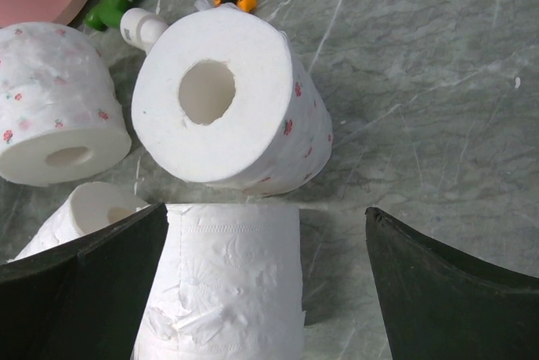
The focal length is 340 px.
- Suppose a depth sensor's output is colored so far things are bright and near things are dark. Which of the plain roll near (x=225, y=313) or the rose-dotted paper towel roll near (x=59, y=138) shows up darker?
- the plain roll
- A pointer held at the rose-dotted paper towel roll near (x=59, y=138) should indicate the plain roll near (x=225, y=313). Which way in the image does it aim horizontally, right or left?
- right
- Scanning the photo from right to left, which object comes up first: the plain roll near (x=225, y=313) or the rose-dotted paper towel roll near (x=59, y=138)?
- the plain roll
